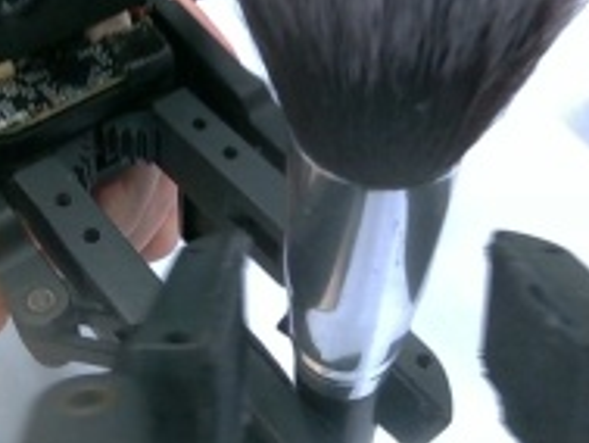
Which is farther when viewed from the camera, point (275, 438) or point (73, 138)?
point (73, 138)

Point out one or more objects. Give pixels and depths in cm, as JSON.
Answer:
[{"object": "makeup brush", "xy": [381, 182], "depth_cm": 6.8}]

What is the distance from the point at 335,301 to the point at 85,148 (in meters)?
0.088

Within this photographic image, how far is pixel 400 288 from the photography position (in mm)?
87

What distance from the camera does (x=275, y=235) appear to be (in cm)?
14.5

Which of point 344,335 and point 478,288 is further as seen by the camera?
point 478,288

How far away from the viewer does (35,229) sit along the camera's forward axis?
135 millimetres

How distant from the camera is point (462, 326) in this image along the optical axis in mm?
255

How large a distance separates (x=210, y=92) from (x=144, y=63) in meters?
0.017

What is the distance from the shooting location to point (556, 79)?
332 millimetres

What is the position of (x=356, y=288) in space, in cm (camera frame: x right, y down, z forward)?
(0.8, 0.9, 8.6)

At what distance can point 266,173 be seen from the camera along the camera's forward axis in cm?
14.8

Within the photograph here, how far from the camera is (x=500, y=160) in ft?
1.005

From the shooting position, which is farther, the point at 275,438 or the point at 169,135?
the point at 169,135

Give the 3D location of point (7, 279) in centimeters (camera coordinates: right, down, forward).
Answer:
(-5.2, 1.1, 12.3)

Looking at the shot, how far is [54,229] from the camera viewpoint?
0.427ft

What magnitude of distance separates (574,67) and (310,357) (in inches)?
11.29

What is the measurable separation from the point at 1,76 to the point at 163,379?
0.101 m
